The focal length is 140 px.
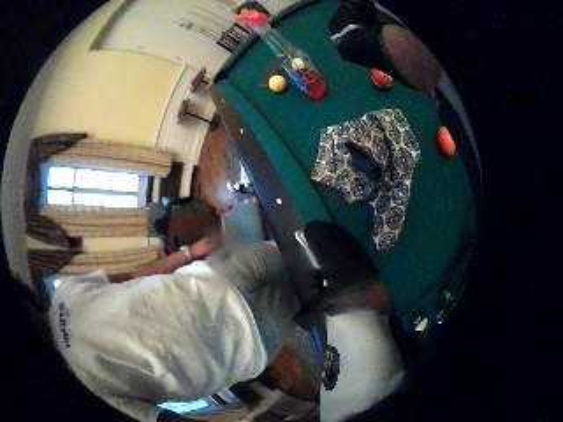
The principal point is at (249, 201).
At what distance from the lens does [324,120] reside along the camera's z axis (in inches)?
10.68

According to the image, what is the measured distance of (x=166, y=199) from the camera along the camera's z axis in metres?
1.755

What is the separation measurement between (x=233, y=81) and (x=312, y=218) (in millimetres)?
763

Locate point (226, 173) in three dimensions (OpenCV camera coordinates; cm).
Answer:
(-29.3, -35.6, 165.4)

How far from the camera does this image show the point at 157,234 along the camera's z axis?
1.768 meters

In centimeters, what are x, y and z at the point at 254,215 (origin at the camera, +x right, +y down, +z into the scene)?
(2.6, 7.8, 78.0)

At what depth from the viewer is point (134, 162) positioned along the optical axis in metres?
1.598

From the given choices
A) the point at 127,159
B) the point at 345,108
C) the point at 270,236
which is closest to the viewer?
the point at 345,108

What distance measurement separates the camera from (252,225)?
0.783 m

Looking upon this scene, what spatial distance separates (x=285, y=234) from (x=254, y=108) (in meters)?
0.413

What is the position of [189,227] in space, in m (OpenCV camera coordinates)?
(-0.450, 0.193, 0.951)

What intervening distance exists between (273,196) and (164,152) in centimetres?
220.7

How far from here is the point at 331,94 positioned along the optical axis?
0.249 metres

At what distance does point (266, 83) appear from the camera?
0.398 meters

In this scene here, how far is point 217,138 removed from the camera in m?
1.924

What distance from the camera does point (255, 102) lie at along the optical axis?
0.437m

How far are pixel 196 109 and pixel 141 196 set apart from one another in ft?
5.606

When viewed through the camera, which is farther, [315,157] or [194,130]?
[194,130]

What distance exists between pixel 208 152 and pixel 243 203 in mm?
1600

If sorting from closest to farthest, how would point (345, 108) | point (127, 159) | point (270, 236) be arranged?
1. point (345, 108)
2. point (270, 236)
3. point (127, 159)

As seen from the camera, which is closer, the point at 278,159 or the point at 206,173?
the point at 278,159

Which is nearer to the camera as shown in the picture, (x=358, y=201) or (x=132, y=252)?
(x=358, y=201)

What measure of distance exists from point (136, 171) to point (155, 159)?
355 millimetres
